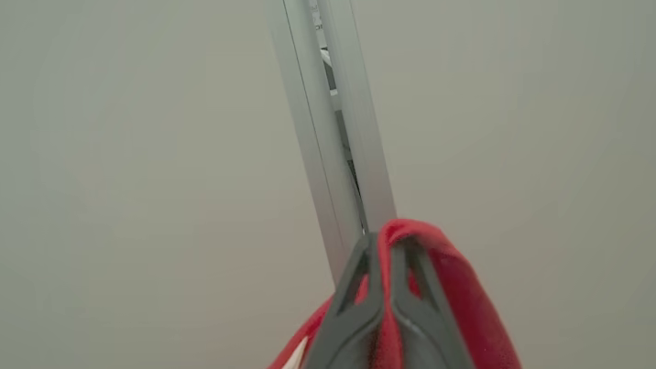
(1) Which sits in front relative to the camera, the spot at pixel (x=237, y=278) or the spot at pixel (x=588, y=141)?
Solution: spot at pixel (x=588, y=141)
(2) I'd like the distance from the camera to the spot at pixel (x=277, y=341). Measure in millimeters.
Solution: 427
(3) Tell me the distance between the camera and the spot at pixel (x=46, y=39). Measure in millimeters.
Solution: 453
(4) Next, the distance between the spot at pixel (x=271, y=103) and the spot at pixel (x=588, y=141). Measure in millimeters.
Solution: 252
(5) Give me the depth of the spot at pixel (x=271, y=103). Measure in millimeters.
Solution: 388
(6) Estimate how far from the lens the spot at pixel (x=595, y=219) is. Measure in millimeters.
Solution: 314
